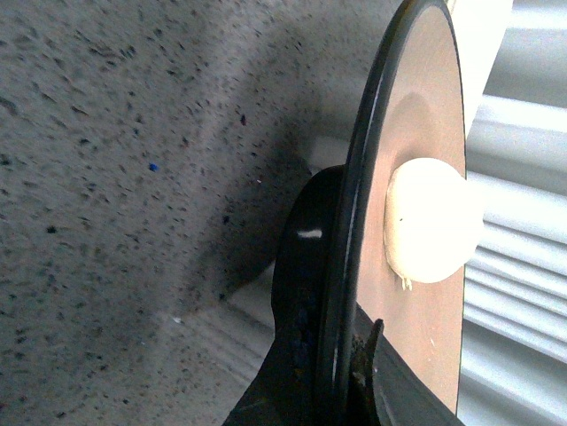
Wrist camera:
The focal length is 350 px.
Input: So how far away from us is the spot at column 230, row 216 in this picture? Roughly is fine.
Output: 14 cm
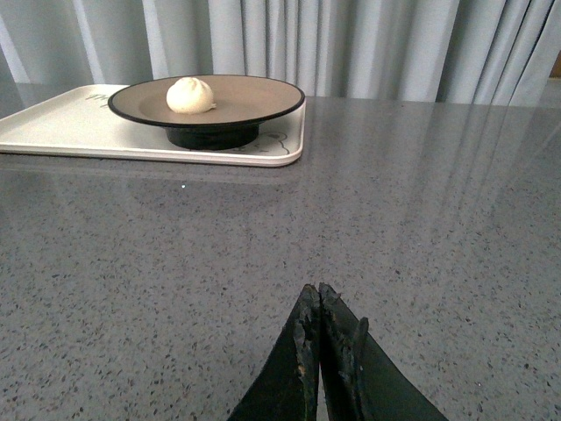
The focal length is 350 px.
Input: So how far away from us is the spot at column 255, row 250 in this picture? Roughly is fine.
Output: 25 cm
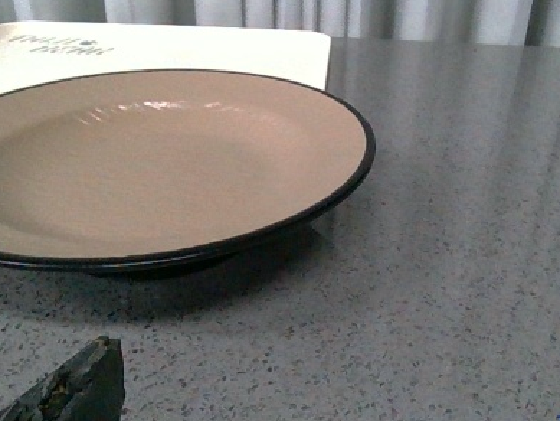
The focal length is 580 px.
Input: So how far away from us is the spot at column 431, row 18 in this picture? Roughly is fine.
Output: 68 cm
